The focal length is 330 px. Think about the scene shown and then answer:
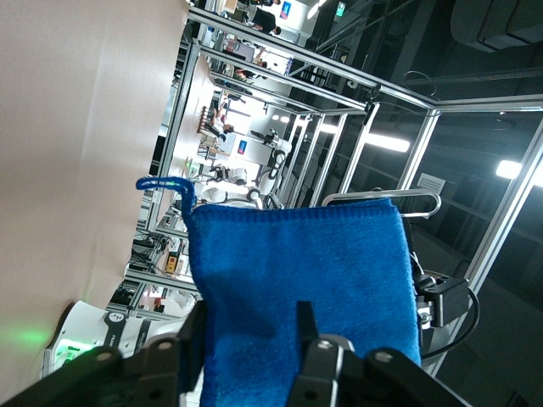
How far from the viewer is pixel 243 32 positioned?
4.038ft

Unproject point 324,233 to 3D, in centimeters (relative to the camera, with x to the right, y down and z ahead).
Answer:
(2.6, 1.4, 17.2)

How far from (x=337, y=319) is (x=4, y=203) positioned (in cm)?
49.1

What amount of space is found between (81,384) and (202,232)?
7.7 cm

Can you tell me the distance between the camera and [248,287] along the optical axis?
6.23 inches

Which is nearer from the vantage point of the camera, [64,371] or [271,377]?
[64,371]

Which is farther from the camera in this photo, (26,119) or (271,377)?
(26,119)

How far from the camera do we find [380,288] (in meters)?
0.169

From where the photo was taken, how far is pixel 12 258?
0.499 m

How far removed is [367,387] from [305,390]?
2.9 cm

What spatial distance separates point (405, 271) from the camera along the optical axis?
0.172 meters

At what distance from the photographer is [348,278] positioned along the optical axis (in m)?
0.169

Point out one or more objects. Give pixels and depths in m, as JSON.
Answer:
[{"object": "towel", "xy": [297, 255], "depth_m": 0.167}]

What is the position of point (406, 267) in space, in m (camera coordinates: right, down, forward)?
(0.070, 0.032, 0.173)

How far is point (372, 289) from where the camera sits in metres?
0.169

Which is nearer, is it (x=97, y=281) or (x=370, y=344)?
(x=370, y=344)

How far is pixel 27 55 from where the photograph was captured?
1.350 feet

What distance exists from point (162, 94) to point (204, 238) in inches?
48.99
